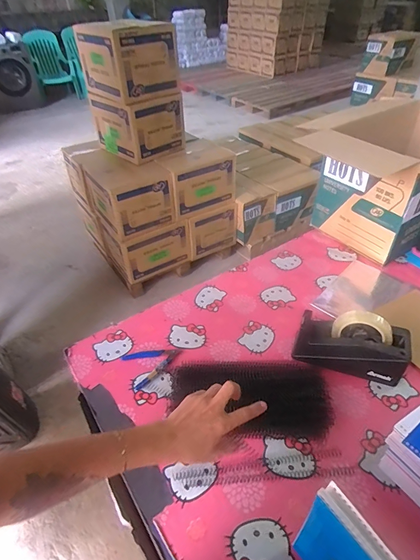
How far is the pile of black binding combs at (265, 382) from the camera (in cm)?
64.9
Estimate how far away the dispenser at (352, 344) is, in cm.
68.3
